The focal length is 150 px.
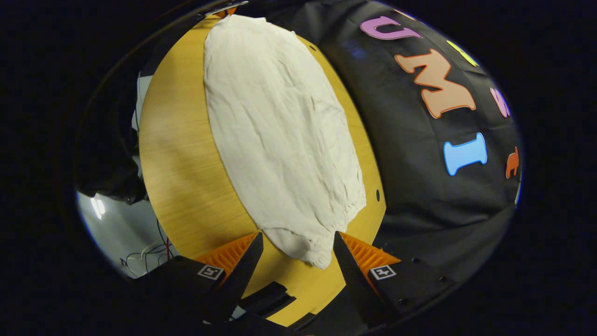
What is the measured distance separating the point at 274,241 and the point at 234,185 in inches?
3.63

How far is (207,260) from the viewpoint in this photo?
77 millimetres

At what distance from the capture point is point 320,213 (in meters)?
0.229

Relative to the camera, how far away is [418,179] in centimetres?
53.0

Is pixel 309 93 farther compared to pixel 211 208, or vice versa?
pixel 309 93

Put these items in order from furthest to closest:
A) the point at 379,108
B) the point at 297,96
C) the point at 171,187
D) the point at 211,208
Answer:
1. the point at 379,108
2. the point at 297,96
3. the point at 211,208
4. the point at 171,187

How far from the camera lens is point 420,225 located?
1.862 feet

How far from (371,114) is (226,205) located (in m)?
0.721

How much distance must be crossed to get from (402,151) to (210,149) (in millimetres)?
703

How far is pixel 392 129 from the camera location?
55.7 cm

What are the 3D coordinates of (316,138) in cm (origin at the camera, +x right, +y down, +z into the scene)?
(3.2, -6.7, 25.9)

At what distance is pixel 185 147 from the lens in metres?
0.115

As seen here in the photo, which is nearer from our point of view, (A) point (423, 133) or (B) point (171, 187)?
(B) point (171, 187)

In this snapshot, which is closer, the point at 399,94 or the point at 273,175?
the point at 273,175

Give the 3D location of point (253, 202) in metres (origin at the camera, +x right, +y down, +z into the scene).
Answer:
(-0.052, 0.040, 0.160)

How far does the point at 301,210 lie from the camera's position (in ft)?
0.675

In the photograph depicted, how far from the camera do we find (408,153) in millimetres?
535

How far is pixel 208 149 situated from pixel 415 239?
3.255 ft

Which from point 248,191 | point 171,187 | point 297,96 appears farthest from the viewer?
point 297,96

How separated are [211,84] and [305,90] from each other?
193 millimetres

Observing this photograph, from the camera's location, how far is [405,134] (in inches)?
20.54

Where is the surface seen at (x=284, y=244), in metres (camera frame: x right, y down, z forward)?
(-0.019, 0.107, 0.173)

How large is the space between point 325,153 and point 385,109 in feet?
1.735
